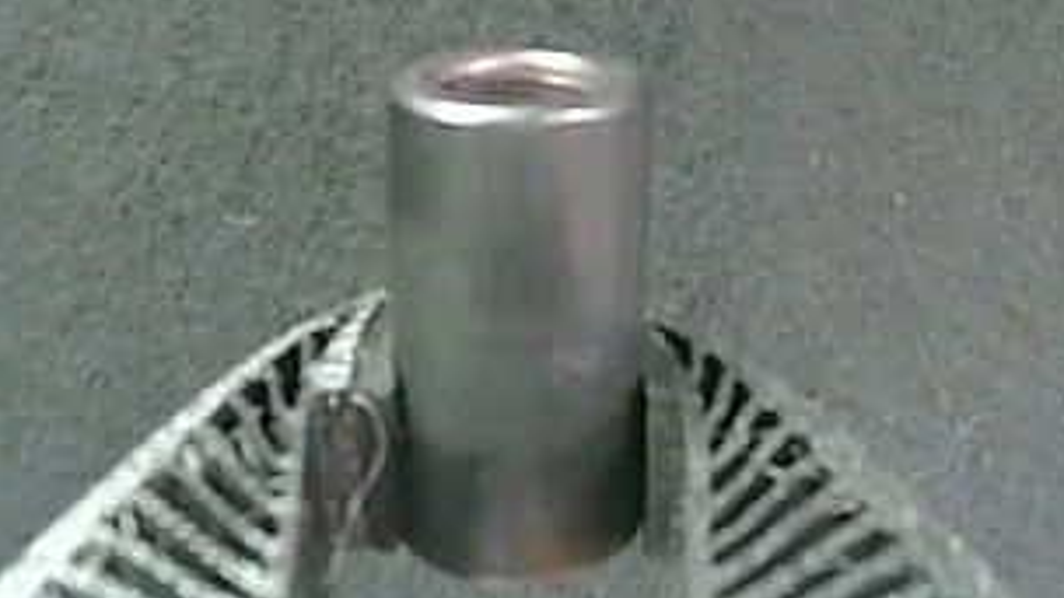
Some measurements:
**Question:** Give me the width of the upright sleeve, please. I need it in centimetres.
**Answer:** I'd estimate 2.0 centimetres.

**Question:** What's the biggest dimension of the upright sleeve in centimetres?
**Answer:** 4.0 centimetres, roughly.

